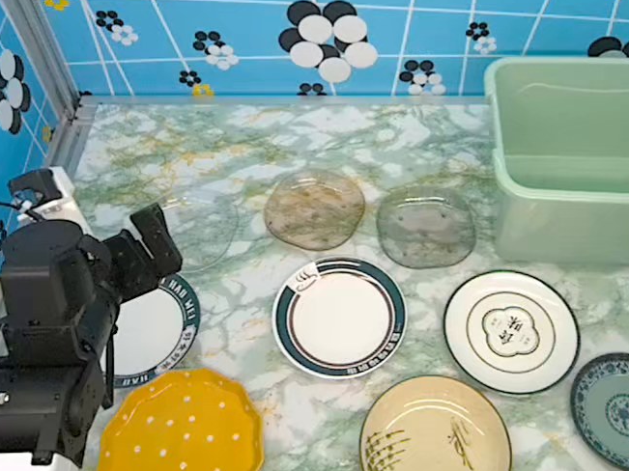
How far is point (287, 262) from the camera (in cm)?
102.9
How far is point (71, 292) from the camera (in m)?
0.53
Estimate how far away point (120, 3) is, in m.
1.12
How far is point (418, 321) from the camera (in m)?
0.96
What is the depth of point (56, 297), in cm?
51.3
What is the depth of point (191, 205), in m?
1.09
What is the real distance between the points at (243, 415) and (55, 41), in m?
0.69
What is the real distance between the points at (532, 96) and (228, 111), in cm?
50.7
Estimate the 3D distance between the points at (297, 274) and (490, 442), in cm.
33.7
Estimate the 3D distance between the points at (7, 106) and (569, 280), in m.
0.88
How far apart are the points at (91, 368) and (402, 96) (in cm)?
85.3
